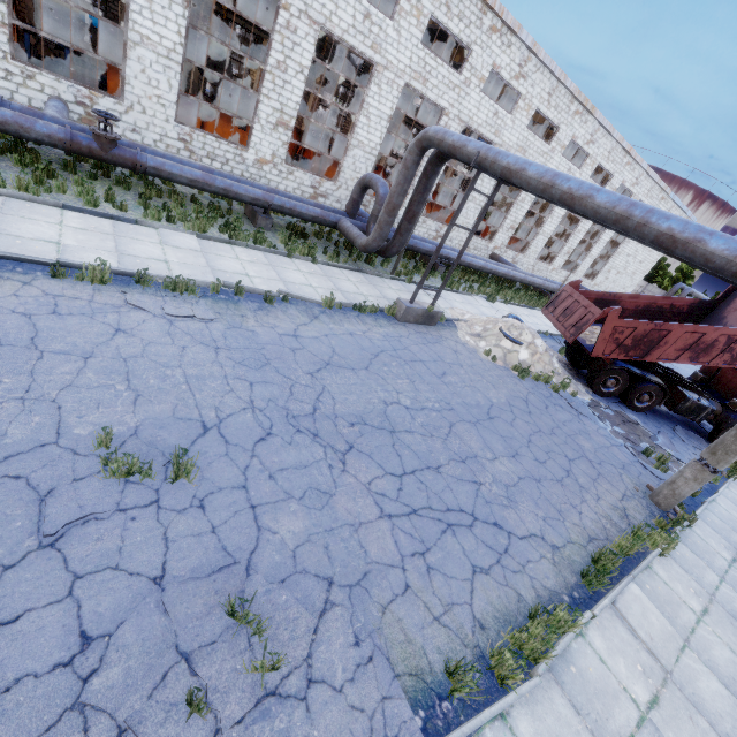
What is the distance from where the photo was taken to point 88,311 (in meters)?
6.41

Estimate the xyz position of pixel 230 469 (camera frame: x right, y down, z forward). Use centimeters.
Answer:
(-189, 138, 505)

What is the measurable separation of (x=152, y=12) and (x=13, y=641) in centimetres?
1708

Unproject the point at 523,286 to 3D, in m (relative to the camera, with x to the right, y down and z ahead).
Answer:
(11.48, -6.10, 27.31)

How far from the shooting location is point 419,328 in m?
12.2

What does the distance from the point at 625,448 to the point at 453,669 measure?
9.89 meters

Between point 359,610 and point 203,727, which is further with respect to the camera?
point 359,610

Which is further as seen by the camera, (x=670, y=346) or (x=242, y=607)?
(x=670, y=346)

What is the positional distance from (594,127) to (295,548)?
31468mm

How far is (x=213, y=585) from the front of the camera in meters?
3.81

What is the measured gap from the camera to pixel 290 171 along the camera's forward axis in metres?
17.2

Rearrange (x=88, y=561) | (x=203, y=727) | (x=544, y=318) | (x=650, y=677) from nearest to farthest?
(x=203, y=727) < (x=88, y=561) < (x=650, y=677) < (x=544, y=318)

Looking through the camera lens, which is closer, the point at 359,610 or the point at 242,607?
the point at 242,607

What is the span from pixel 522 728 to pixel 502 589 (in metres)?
1.53

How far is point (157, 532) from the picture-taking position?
4043 mm

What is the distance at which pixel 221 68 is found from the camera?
1839 cm

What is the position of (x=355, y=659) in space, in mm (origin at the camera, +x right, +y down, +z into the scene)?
(-138, 3033, 3844)

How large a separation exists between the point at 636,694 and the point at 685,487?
573cm

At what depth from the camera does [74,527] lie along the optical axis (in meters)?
3.76

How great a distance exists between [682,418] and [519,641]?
56.4 feet

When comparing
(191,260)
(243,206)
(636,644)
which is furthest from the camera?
(243,206)

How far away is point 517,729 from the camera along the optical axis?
12.9 feet

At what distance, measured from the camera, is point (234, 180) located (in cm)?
1323
